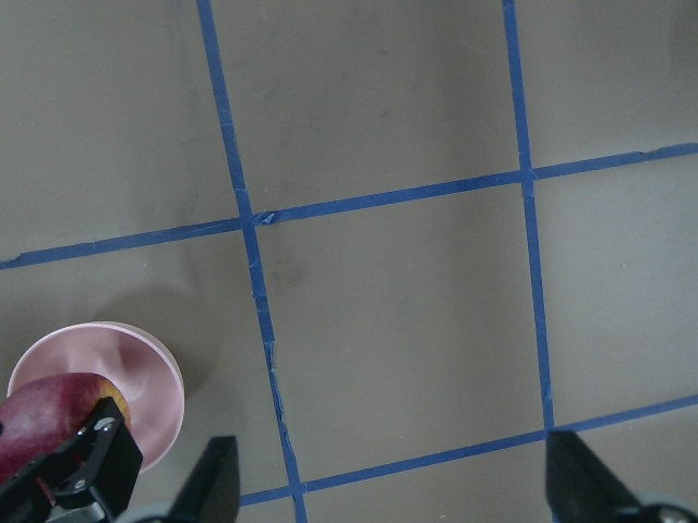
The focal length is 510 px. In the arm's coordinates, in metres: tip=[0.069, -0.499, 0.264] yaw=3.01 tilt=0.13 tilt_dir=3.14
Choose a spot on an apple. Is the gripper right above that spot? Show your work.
Apple: at (41, 414)
Going straight down, the gripper lands at: (327, 306)
Error right in the image ≈ -0.170 m
Error up in the image ≈ -0.033 m
Image right, in the arm's axes = (cos(yaw), sin(yaw)) = (cos(3.01), sin(3.01)) = (-0.991, 0.131)
Image up, in the arm's axes = (-sin(yaw), cos(yaw)) = (-0.131, -0.991)
Move = error right · image right + error up · image up = -0.170 · (-0.991, 0.131) + (-0.033) · (-0.131, -0.991) = (0.173, 0.010) m
Goal = tip + move = (0.069, -0.499) + (0.173, 0.010) = (0.242, -0.489) m
Distance to move = √(0.173² + 0.010²) = 0.173 m
Lined up (within 0.02 m)? 0.173 ≥ 0.02, so no
